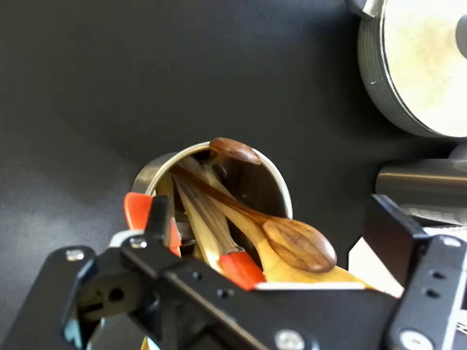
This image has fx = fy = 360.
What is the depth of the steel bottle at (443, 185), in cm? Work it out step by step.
Real size ≈ 8.4 cm
Endpoints: (443, 221), (444, 158)
Size in the image = √((444 - 443)² + (221 - 158)²) = 63 px
Distance from the camera = focal length × real size / size in the image = 360 × 8.4 / 63 = 48.0 cm
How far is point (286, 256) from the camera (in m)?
0.311
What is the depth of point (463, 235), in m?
0.512
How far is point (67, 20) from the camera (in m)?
0.425
